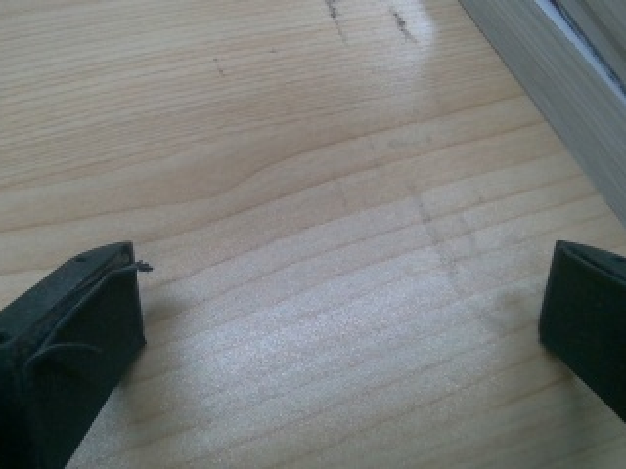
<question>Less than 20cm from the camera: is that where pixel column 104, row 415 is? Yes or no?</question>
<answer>yes</answer>
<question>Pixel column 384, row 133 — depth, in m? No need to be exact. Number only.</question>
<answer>0.12</answer>
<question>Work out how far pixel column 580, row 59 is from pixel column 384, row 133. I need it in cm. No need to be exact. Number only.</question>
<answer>5</answer>
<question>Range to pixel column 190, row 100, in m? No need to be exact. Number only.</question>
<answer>0.13</answer>
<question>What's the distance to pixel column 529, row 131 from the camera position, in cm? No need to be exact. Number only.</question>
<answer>13</answer>
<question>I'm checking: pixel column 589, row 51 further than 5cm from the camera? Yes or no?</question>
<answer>yes</answer>
